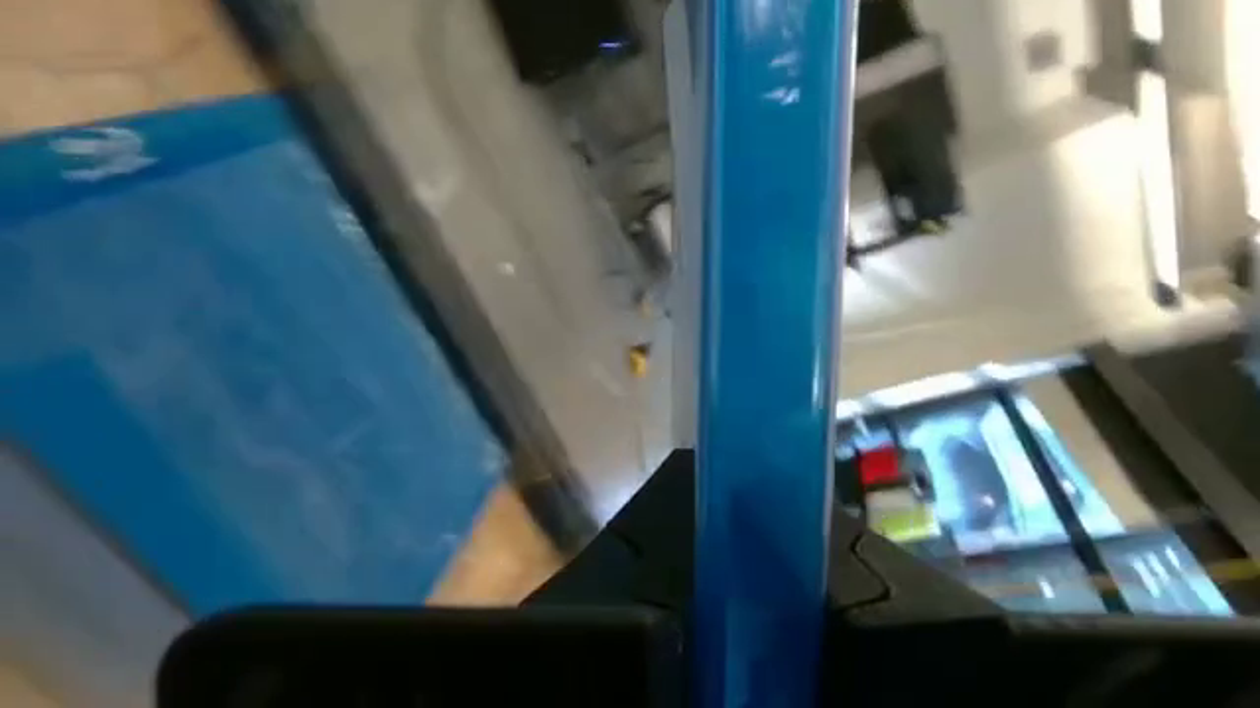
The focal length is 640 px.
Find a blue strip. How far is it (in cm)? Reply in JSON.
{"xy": [776, 71], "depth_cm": 5.3}
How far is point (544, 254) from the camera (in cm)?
238.5
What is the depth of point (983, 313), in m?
3.942
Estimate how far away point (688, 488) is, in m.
0.085
